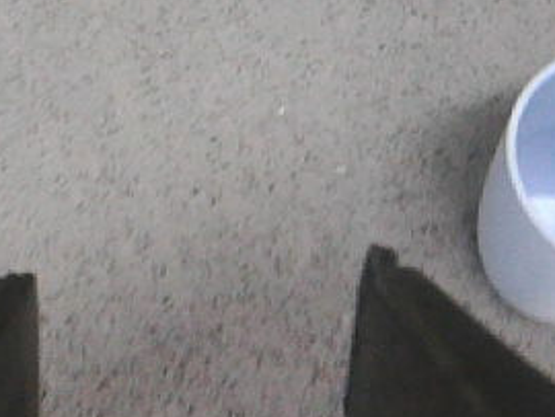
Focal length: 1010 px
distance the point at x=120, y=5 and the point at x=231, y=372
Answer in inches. 6.7 inches.
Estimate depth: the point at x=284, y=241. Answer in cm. 40.9 centimeters.
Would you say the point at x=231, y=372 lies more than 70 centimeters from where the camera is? No.
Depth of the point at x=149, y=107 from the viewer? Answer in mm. 426 millimeters.
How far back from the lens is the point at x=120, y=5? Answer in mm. 443 millimeters.
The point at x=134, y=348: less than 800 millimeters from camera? Yes.
